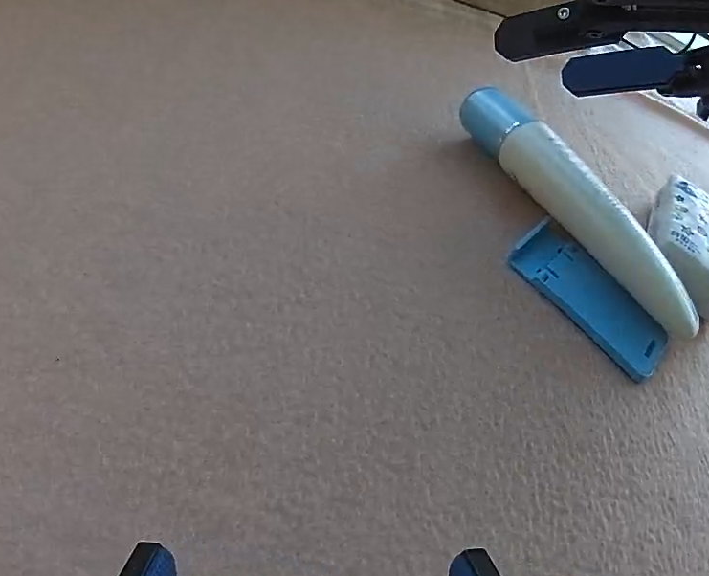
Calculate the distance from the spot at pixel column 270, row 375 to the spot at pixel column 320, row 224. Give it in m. It comes to 0.070 metres.
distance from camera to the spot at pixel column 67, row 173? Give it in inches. I'd estimate 8.4 inches.
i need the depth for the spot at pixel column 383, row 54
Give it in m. 0.324 metres.
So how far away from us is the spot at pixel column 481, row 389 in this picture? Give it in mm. Looks like 199 millimetres.
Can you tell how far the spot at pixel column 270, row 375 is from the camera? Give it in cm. Depth: 18.2 centimetres.
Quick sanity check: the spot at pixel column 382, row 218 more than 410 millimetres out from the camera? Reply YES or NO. NO
